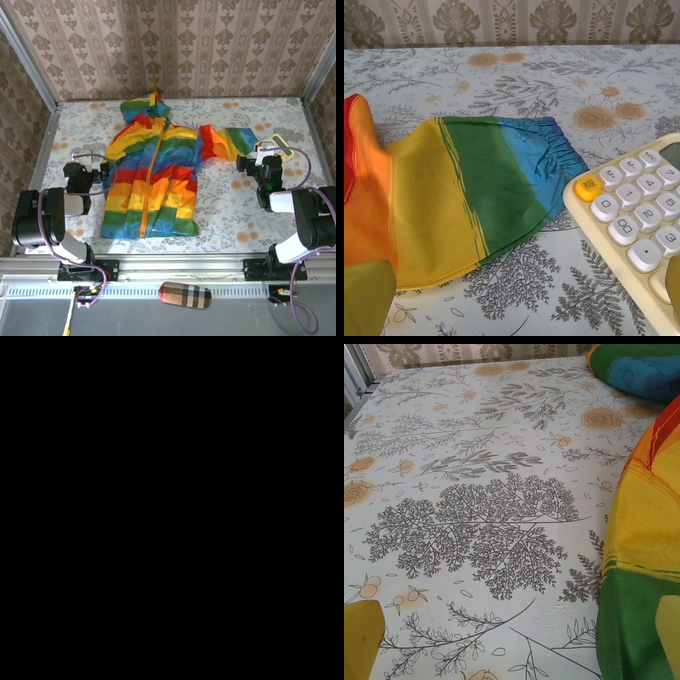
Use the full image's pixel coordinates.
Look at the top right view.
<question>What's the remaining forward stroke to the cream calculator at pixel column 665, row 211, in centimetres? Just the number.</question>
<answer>7.7</answer>
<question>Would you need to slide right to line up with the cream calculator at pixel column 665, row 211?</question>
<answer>Yes</answer>
